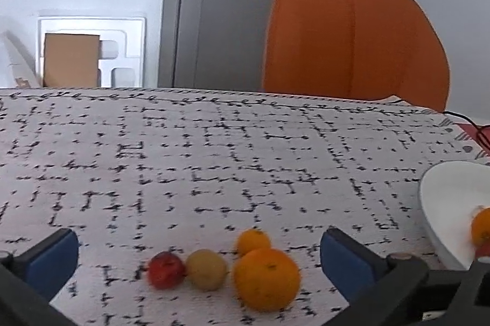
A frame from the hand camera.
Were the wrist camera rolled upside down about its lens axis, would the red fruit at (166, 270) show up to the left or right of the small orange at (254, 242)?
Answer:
right
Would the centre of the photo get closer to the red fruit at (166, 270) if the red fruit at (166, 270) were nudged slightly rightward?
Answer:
yes
